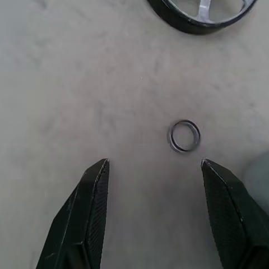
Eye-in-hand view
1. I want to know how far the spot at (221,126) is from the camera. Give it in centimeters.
12.1cm.
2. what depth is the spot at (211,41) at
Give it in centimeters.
12.9cm.
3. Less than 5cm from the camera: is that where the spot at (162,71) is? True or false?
False.
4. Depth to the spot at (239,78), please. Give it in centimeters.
12.9cm.
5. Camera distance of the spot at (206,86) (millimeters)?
124mm.
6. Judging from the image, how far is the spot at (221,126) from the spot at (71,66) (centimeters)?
8.5cm.
